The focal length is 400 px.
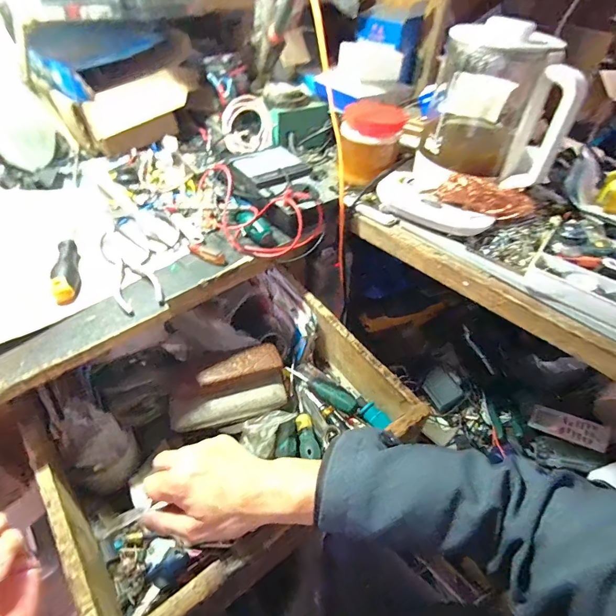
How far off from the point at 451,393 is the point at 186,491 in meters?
0.590

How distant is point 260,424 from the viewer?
52.1 centimetres

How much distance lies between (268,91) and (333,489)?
641 mm

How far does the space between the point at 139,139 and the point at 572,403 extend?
87.8cm

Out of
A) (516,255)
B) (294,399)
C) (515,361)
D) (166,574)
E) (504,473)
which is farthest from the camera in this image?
(515,361)

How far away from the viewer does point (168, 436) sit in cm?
51.7

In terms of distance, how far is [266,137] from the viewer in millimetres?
701

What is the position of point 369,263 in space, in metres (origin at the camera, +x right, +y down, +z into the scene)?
(0.139, -0.101, 0.900)

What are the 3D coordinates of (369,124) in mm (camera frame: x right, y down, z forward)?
(92, -275, 593)

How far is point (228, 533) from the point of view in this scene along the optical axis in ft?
1.175

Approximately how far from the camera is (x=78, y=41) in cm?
64.4

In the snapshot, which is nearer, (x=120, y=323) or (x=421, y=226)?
(x=120, y=323)

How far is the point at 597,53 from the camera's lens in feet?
4.392

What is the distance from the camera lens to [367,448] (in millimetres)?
404

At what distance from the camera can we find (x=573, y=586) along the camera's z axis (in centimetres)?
27.4

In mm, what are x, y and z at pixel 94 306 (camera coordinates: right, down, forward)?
(-245, -2, 453)

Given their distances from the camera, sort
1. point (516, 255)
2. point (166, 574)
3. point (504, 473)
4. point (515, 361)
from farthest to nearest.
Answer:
point (515, 361) → point (516, 255) → point (166, 574) → point (504, 473)

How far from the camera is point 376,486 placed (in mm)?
371

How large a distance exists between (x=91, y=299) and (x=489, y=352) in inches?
28.07

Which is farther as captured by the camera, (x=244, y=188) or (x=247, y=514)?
(x=244, y=188)

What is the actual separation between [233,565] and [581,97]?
61.9cm

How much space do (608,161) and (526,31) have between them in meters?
0.362

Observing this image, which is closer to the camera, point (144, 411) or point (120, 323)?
point (120, 323)
